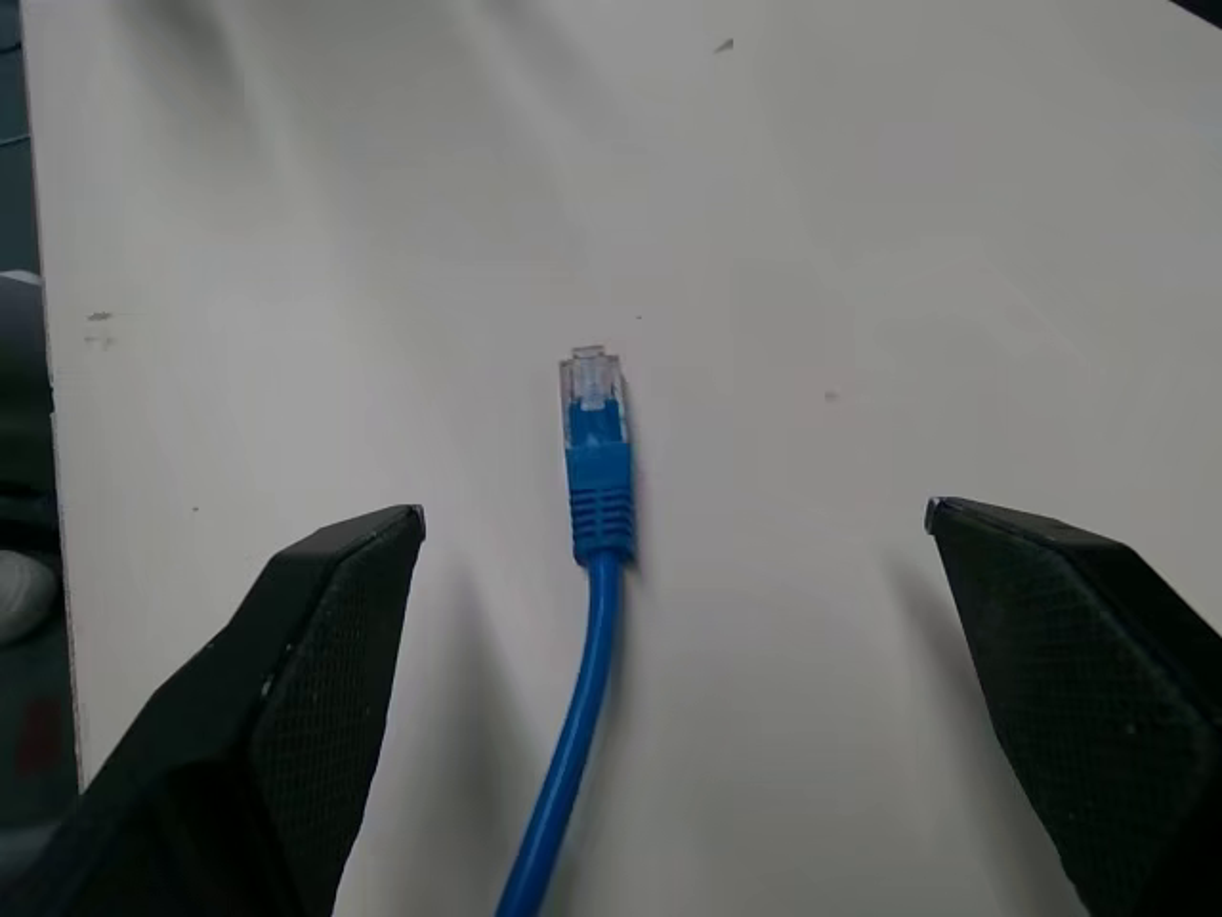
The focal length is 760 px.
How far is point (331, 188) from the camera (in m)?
0.172
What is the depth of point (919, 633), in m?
0.123
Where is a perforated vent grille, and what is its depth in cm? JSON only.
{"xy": [1114, 755], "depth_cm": 6.6}
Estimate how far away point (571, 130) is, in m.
0.180
